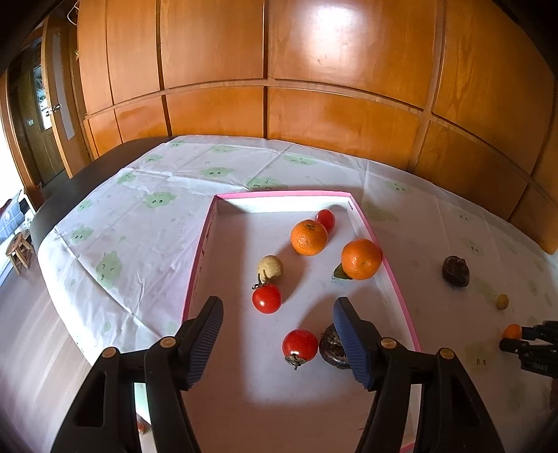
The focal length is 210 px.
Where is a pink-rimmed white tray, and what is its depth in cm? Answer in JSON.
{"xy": [391, 275], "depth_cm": 18.5}
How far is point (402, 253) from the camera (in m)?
0.245
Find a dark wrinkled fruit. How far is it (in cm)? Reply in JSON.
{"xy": [330, 345], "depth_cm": 14.7}
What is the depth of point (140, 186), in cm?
35.8
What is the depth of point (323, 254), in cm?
23.7
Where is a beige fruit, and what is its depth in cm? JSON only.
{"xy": [270, 267], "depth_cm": 19.6}
